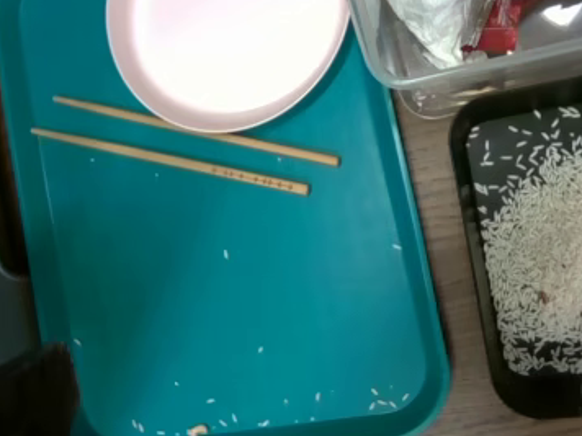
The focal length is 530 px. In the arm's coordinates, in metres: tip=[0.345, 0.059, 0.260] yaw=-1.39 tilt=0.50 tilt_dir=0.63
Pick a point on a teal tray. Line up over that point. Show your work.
Teal tray: pixel (236, 299)
Where the gripper would land: (419, 239)
Error right in the picture: about -0.132 m
Error up in the picture: about -0.049 m
Picture right, in the arm's axes = (cos(yaw), sin(yaw)) = (cos(-1.39), sin(-1.39)) = (0.180, -0.984)
Picture up, in the arm's axes = (-sin(yaw), cos(yaw)) = (0.984, 0.180)
Move = error right * picture right + error up * picture up = -0.132 * (0.180, -0.984) + (-0.049) * (0.984, 0.180) = (-0.072, 0.121) m
Target = tip + move = (0.345, 0.059) + (-0.072, 0.121) = (0.273, 0.180) m
Length of the move = sqrt((-0.072)^2 + 0.121^2) = 0.141 m
Lined up already (within 0.02 m)? 0.141 >= 0.02, so no
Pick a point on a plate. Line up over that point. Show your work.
Plate: pixel (228, 15)
Where the gripper would land: (419, 239)
Error right in the picture: about -0.142 m
Error up in the picture: about 0.160 m
Picture right, in the arm's axes = (cos(yaw), sin(yaw)) = (cos(-1.39), sin(-1.39)) = (0.180, -0.984)
Picture up, in the arm's axes = (-sin(yaw), cos(yaw)) = (0.984, 0.180)
Move = error right * picture right + error up * picture up = -0.142 * (0.180, -0.984) + 0.160 * (0.984, 0.180) = (0.132, 0.169) m
Target = tip + move = (0.345, 0.059) + (0.132, 0.169) = (0.477, 0.228) m
Length of the move = sqrt(0.132^2 + 0.169^2) = 0.214 m
Lined up already (within 0.02 m)? 0.214 >= 0.02, so no
